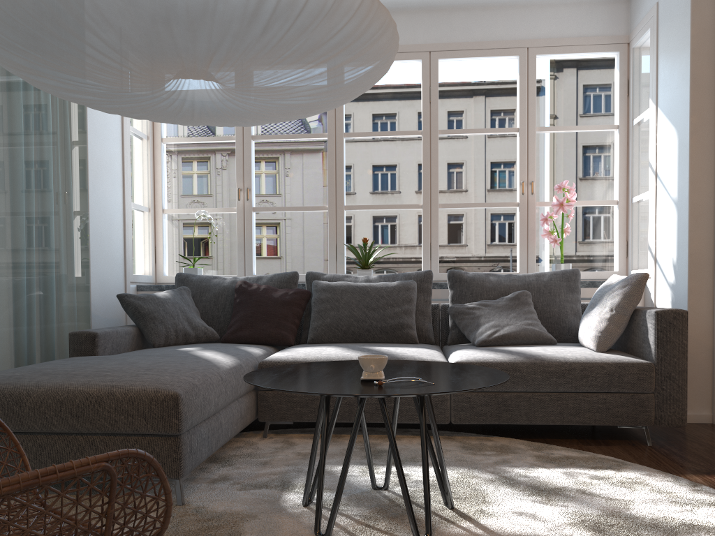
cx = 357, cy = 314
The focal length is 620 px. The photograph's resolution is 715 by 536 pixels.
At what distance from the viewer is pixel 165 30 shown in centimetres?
173

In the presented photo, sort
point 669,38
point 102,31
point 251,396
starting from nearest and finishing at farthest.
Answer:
point 102,31 → point 251,396 → point 669,38

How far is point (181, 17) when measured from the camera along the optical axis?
1.69 m

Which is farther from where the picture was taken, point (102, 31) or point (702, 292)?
point (702, 292)

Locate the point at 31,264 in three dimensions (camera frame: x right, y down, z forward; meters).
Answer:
(-1.67, -0.25, 3.15)

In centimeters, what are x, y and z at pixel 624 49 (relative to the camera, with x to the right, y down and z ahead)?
(187, -185, 432)

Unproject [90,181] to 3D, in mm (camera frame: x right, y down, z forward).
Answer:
(-1616, -803, 3735)

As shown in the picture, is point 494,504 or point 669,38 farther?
point 669,38

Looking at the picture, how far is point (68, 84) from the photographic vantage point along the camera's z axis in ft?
7.01

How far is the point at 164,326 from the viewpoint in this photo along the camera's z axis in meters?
3.54

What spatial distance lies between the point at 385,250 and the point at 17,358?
57363mm

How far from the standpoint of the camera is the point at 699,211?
341cm

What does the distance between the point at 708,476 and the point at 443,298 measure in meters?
2.05

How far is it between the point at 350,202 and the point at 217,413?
59.2 meters

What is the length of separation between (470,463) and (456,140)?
57663 millimetres

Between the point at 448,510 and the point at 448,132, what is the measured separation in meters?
3.13

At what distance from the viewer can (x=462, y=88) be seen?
185ft

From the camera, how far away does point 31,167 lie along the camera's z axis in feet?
10.3

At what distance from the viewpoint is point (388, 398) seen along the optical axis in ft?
9.89

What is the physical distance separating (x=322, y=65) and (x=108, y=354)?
6.43ft

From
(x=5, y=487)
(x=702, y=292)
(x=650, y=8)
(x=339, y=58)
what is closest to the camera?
(x=5, y=487)

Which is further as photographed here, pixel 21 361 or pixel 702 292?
pixel 702 292

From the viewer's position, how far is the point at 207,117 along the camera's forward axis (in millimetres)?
2485
